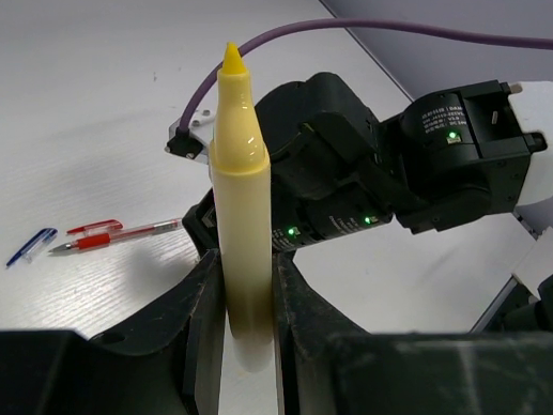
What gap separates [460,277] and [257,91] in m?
0.40

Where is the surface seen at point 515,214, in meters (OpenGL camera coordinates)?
(0.443, -0.013, -0.782)

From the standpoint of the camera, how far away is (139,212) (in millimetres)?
436

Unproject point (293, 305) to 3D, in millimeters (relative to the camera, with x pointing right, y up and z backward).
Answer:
(4, -22, -94)

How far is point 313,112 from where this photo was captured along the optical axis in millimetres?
228

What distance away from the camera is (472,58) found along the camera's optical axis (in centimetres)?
75.4

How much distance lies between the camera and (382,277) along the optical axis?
0.54 m

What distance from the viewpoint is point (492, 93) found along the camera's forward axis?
257 millimetres

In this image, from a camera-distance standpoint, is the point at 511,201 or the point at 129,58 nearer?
the point at 511,201

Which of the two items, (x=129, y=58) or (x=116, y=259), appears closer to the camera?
(x=116, y=259)

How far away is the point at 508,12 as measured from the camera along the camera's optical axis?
69.1cm

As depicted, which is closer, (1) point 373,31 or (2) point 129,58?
(2) point 129,58

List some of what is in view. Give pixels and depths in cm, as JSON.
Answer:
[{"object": "smooth pale yellow plastic marker", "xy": [240, 166], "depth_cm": 10.0}]

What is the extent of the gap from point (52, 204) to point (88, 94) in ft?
0.51

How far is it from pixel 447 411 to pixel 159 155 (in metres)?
0.48

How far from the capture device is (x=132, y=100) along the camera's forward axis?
0.51m

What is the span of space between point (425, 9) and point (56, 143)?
0.68 metres

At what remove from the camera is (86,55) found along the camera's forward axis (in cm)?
51.8
